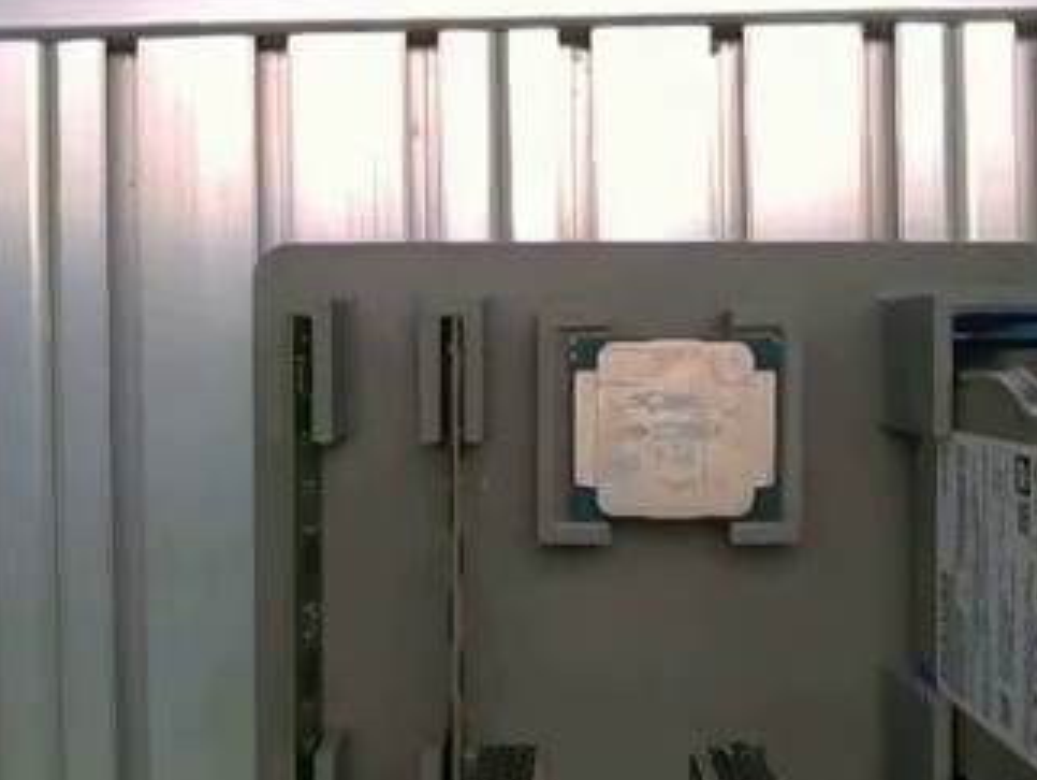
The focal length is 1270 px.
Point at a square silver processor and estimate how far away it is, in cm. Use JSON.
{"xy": [671, 414], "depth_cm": 30.8}
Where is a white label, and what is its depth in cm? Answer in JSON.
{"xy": [1006, 494], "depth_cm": 25.5}
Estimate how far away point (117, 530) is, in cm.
33.2
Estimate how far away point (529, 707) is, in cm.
32.1
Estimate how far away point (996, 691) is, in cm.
25.9
